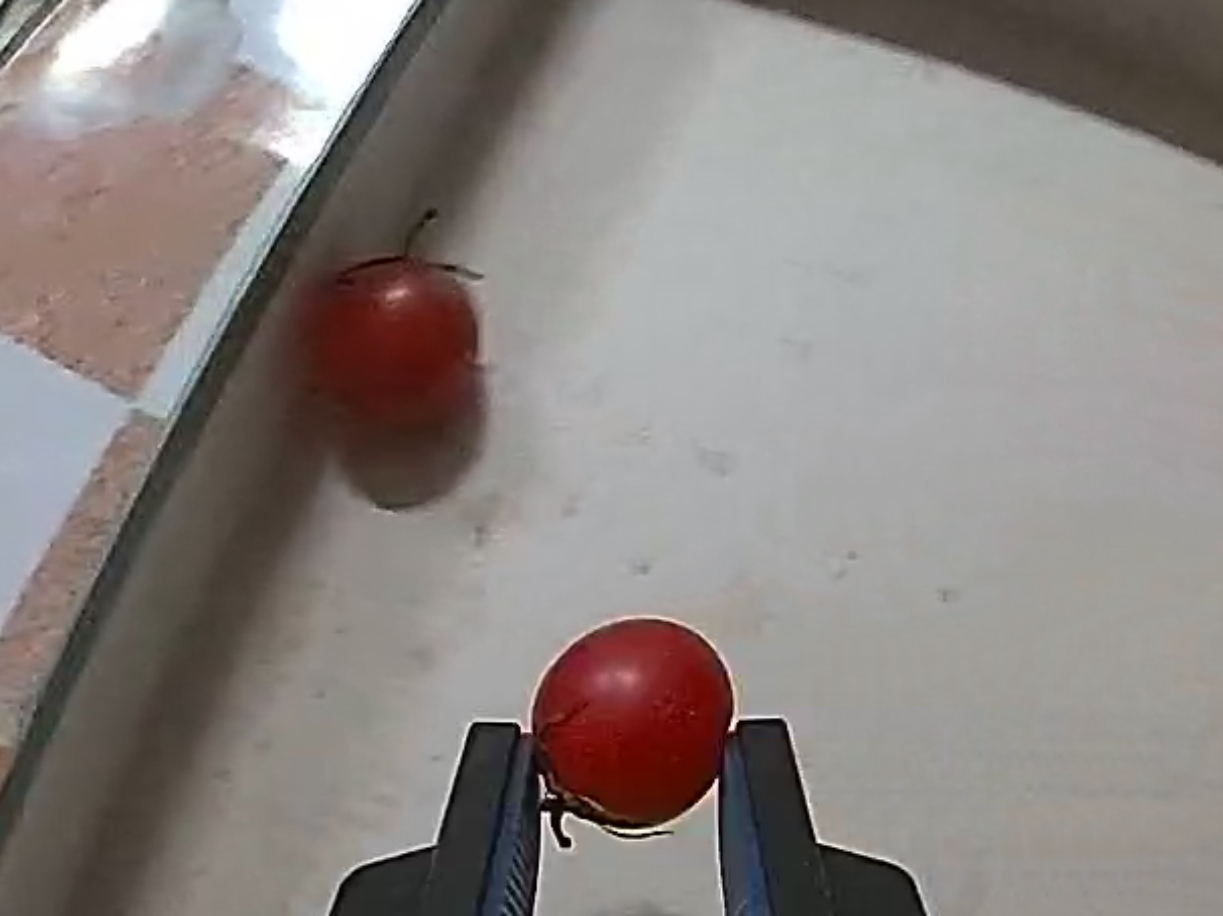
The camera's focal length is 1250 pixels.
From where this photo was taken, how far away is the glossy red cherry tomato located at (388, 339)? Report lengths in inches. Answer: 6.5 in
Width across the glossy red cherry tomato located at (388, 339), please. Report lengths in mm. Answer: 24 mm
